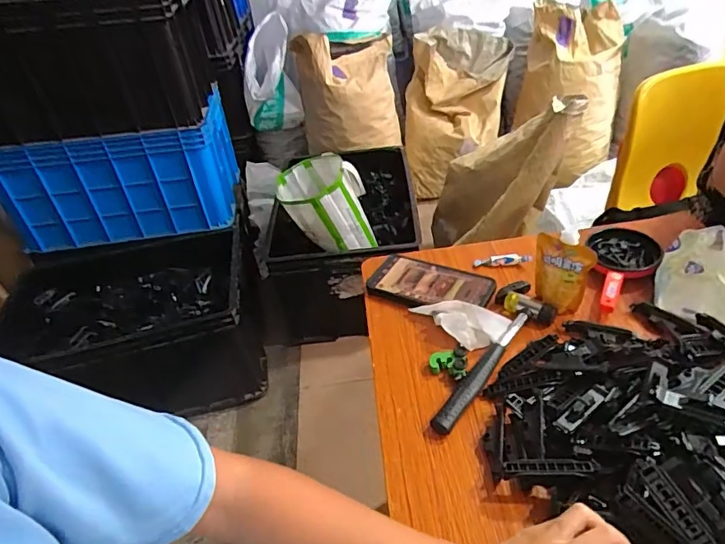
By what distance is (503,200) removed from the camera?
1346 mm

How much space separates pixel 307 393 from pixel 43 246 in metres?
0.893

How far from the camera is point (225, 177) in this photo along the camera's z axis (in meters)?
1.655

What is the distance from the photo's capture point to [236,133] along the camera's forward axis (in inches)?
88.67

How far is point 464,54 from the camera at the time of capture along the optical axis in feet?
7.009

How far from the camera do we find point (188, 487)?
0.322 metres

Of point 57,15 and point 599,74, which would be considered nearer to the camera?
point 57,15

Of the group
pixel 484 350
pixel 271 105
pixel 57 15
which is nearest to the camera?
pixel 484 350

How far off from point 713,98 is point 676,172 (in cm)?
16.4

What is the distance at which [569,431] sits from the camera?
17.66 inches

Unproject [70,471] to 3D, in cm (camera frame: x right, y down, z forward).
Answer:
(-15.0, 10.3, 26.0)

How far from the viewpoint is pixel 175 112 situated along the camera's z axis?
4.606 ft

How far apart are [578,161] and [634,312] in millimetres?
1543

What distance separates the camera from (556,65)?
1760mm

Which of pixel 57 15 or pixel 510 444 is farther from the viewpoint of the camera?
pixel 57 15

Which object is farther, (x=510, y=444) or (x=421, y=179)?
(x=421, y=179)

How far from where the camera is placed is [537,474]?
1.341ft

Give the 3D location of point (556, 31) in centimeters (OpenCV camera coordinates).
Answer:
(70.2, -85.8, 182.0)

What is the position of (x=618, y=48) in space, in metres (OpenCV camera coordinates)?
(0.918, -0.795, 1.795)

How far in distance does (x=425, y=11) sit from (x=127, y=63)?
4.270ft

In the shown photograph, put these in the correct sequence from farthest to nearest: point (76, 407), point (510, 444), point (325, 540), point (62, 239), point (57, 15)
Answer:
1. point (62, 239)
2. point (57, 15)
3. point (510, 444)
4. point (325, 540)
5. point (76, 407)

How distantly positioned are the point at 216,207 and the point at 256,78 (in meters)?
0.945

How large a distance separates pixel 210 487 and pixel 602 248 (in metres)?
0.589
